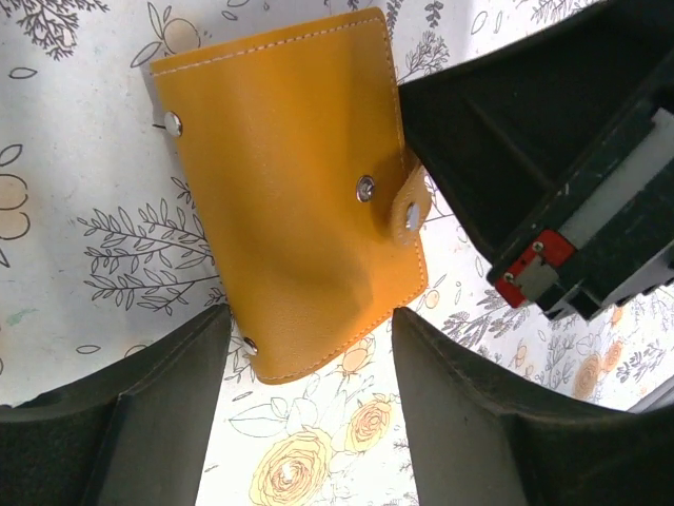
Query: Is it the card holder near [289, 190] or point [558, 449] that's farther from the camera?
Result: the card holder near [289, 190]
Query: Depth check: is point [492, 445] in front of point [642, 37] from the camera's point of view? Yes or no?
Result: yes
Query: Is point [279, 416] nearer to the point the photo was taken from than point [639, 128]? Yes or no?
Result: no
